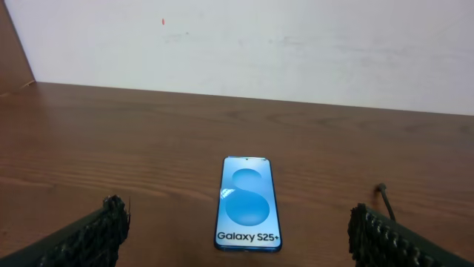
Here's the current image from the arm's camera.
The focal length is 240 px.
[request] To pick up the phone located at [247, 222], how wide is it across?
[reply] 7.4 cm
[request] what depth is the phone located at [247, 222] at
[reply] 28.3 cm
